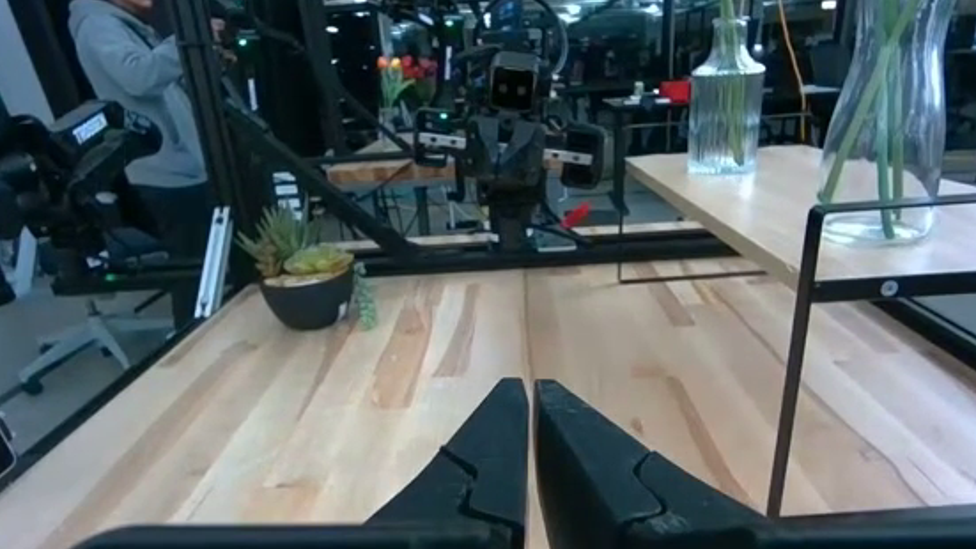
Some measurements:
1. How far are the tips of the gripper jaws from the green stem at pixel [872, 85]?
My estimate: 288 mm.
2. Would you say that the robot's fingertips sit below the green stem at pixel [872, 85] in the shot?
Yes.
